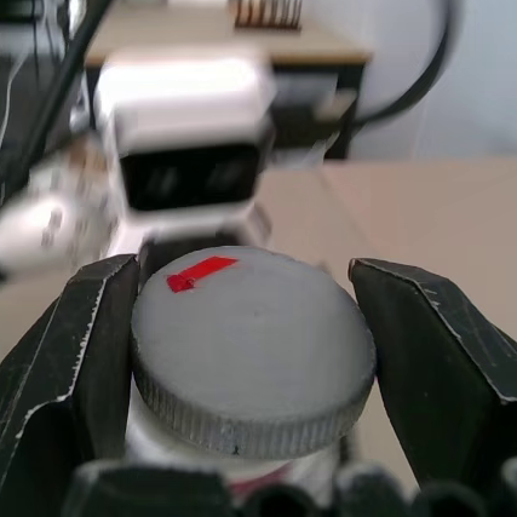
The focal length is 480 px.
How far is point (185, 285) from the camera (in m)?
0.10
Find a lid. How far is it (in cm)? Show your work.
Location: (250, 344)
Opposite edges: (132, 353), (374, 353)
Apparent size = 374 − 132 = 242 px
True size ≈ 4.4 cm
Distance from the camera = focal length × true size / apparent size = 480 × 4.4 / 242 = 8.7 cm
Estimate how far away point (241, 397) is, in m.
0.08
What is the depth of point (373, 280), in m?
0.10
